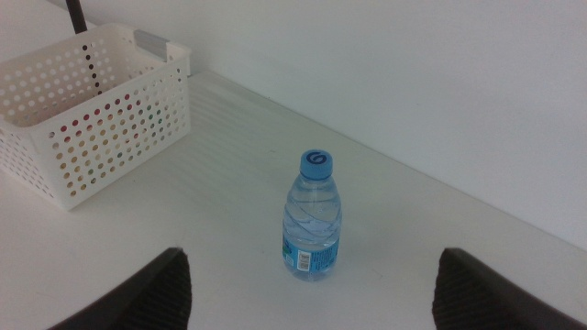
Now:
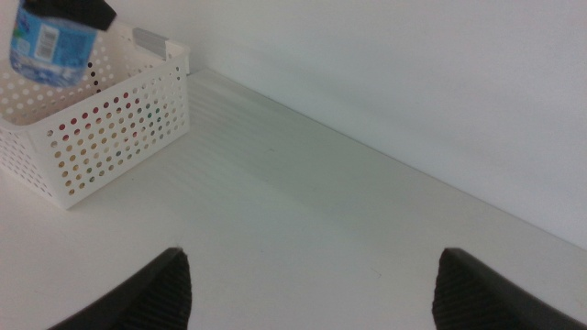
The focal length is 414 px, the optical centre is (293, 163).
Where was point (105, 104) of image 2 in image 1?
[107, 106]
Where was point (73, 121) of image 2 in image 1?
[75, 123]
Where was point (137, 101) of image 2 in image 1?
[138, 102]
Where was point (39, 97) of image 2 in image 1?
[41, 99]
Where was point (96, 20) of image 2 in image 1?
moved
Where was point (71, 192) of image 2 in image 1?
[73, 193]
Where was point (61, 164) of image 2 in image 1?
[63, 166]
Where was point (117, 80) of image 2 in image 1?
[118, 81]
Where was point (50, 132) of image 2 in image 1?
[52, 134]
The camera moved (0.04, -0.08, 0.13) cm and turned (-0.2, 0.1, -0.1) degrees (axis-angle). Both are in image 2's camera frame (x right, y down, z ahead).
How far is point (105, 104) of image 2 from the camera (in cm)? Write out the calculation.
Match in image 1: (107, 106)
Lens distortion: small
With the camera's turn undone = (107, 106) rotated by (0.2, -0.1, 0.1) degrees = (106, 104)
Disparity in x = 106 − 105 = 1 px, too small to triangulate
Estimated depth ≈ 52.8 cm
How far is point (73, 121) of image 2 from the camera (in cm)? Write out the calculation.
Match in image 1: (75, 123)
Lens distortion: small
With the camera's turn undone = (75, 123) rotated by (0.2, -0.1, 0.1) degrees = (74, 121)
Disparity in x = 74 − 73 = 1 px, too small to triangulate
Estimated depth ≈ 49.7 cm
